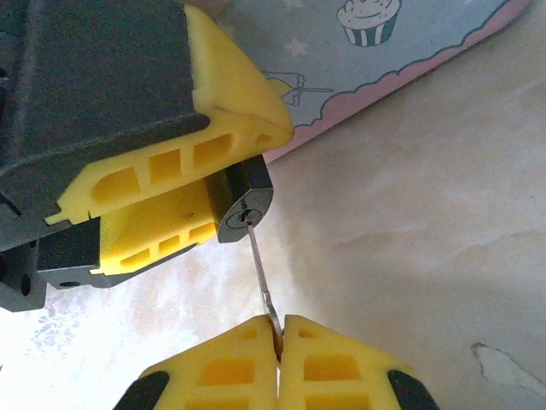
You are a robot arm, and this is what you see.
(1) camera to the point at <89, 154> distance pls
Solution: 6.3 centimeters
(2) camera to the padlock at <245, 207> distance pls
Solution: 9.9 centimeters
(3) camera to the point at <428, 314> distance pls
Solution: 8.5 centimeters
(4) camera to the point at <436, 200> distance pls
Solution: 9.5 centimeters
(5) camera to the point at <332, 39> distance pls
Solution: 9.8 centimeters
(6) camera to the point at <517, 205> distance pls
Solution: 7.9 centimeters
